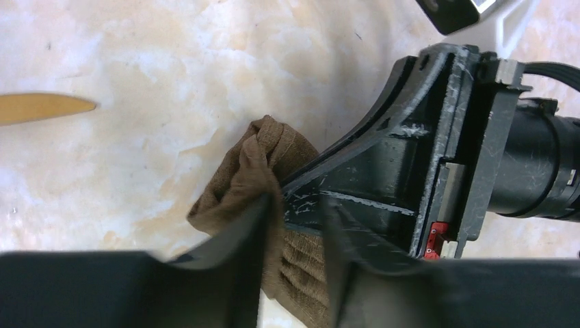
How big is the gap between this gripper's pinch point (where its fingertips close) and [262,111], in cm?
6.6

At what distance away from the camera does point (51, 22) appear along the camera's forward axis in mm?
143

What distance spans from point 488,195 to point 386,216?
0.149 ft

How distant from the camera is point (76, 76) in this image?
147 millimetres

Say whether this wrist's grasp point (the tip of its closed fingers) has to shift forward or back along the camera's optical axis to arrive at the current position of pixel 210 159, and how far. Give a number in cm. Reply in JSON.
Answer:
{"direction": "forward", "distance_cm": 2.3}

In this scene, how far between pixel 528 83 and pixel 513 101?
217mm

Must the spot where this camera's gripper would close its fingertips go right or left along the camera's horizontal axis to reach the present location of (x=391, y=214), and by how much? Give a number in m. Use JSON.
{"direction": "right", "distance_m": 0.048}

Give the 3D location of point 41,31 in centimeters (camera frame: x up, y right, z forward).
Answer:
(6.5, -12.3, 14.2)

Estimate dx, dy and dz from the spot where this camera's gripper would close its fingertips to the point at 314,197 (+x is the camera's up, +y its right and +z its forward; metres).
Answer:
(0.002, 0.010, -0.001)

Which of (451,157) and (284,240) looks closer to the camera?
(451,157)

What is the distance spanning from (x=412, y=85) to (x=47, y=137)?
177 millimetres

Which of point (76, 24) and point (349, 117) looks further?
point (349, 117)

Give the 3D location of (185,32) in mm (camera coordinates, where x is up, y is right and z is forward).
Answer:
(75, -62, 166)

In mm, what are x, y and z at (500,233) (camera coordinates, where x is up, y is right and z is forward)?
(-64, 189, 269)

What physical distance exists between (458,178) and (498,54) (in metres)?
0.065

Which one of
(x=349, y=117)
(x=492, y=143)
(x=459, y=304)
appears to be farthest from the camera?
(x=349, y=117)

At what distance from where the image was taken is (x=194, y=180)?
0.169 metres

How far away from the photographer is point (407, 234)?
0.466 ft

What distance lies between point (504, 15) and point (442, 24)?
3.2cm

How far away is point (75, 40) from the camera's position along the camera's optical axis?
0.147m

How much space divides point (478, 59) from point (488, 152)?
40mm

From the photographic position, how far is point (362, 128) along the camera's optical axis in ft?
0.535

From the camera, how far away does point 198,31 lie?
0.554 ft

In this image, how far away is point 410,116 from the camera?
0.136 meters

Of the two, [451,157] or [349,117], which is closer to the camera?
[451,157]

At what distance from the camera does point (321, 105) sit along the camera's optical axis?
199 mm

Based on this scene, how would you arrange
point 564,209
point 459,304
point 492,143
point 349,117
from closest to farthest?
point 459,304 → point 492,143 → point 564,209 → point 349,117
